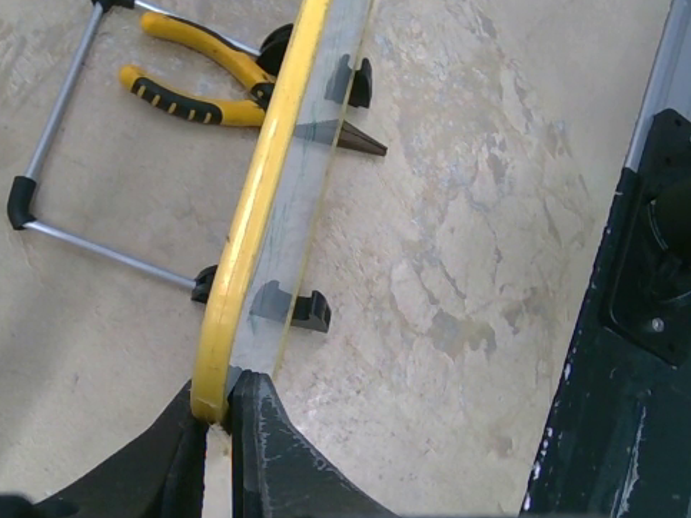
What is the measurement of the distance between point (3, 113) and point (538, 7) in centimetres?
40.1

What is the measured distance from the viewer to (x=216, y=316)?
0.099 m

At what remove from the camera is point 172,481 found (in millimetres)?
82

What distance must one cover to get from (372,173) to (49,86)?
194 millimetres

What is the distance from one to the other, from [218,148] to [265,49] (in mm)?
70

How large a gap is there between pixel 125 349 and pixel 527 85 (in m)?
0.346

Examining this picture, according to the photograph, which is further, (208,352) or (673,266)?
(673,266)

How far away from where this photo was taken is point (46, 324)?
0.913 ft

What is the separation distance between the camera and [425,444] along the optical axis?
35.3 centimetres

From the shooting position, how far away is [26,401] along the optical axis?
265mm

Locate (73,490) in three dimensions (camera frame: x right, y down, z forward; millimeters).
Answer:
(-36, 30, 76)

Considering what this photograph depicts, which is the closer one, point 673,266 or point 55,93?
point 55,93

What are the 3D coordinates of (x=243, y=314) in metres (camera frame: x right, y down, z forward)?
(-0.018, 0.010, 0.106)

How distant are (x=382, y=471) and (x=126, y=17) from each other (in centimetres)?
29.4

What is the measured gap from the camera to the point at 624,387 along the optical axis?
42.5 cm

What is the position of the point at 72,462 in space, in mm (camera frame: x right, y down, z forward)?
(-126, 94, 266)

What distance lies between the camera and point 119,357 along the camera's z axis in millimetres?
289

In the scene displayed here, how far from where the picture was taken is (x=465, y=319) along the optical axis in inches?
15.36

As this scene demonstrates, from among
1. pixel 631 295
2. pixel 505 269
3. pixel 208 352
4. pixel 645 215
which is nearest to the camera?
pixel 208 352

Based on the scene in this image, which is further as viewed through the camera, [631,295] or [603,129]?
[603,129]

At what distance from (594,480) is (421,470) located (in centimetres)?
12.1

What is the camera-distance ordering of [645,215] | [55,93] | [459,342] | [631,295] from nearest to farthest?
[55,93]
[459,342]
[631,295]
[645,215]

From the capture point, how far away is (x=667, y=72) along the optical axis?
0.548 meters
